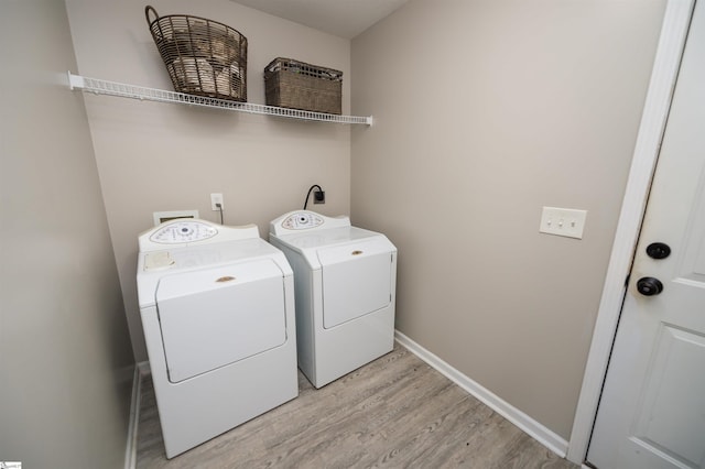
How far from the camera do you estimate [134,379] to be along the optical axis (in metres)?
1.71

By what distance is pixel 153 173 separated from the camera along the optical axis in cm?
166

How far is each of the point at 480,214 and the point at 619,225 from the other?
0.58 m

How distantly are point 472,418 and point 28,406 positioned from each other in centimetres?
179

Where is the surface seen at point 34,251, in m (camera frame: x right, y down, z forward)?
(-0.81, 0.04, 0.69)

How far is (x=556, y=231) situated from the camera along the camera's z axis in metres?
1.24

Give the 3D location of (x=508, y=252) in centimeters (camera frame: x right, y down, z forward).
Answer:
(83, 10, 144)

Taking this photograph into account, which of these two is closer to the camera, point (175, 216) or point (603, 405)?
point (603, 405)

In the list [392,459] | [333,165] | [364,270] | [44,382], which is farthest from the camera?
[333,165]

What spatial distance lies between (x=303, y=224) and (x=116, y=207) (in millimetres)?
1119

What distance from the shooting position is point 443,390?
1731 mm

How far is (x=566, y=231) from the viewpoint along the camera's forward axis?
1210mm

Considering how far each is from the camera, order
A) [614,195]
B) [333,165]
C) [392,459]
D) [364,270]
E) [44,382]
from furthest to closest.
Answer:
[333,165], [364,270], [392,459], [614,195], [44,382]

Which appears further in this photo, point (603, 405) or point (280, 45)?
point (280, 45)

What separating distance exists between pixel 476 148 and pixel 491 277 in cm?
73

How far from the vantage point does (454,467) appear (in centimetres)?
128

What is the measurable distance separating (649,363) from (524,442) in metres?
0.70

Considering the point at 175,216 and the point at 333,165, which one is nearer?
the point at 175,216

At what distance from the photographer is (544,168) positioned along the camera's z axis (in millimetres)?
1253

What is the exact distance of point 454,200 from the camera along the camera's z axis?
1.66m

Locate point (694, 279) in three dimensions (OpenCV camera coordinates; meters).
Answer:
(1.21, 0.16, 0.96)

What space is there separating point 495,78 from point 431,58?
47cm

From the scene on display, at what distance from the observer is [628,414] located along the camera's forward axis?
1.14m
